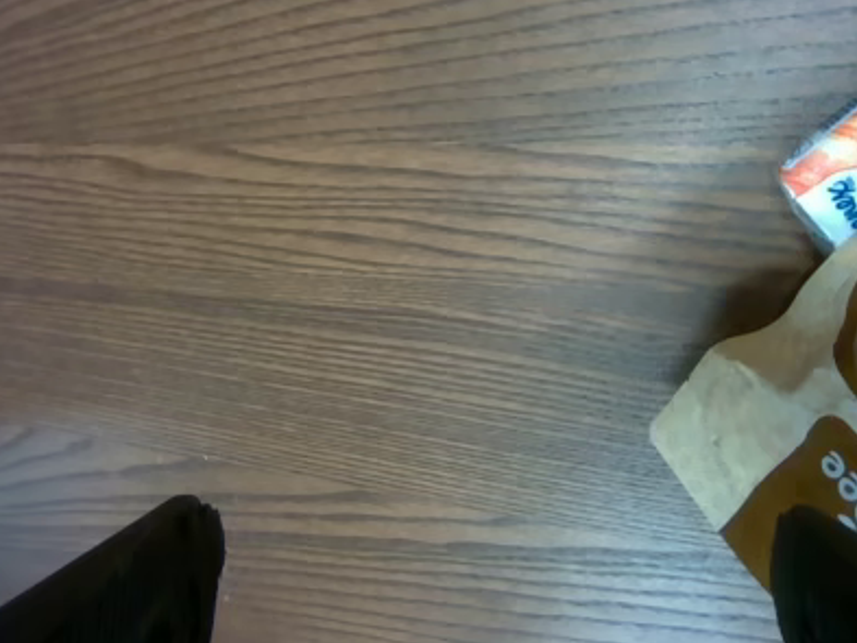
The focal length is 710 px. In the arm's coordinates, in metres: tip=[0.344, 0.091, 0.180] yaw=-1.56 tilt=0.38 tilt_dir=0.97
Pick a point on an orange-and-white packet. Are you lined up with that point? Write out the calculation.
Orange-and-white packet: at (853, 162)
Spot straight below the gripper: (669, 272)
Error right in the image ≈ 0.057 m
Error up in the image ≈ 0.043 m
Image right, in the arm's axes = (cos(yaw), sin(yaw)) = (cos(-1.56), sin(-1.56)) = (0.011, -1.000)
Image up, in the arm's axes = (-sin(yaw), cos(yaw)) = (1.000, 0.011)
Move = error right * image right + error up * image up = 0.057 * (0.011, -1.000) + 0.043 * (1.000, 0.011) = (0.044, -0.057) m
Target = tip + move = (0.344, 0.091) + (0.044, -0.057) = (0.388, 0.034) m
Length of the move = sqrt(0.044^2 + (-0.057)^2) = 0.072 m
Lined up (within 0.02 m)? 0.072 >= 0.02, so no
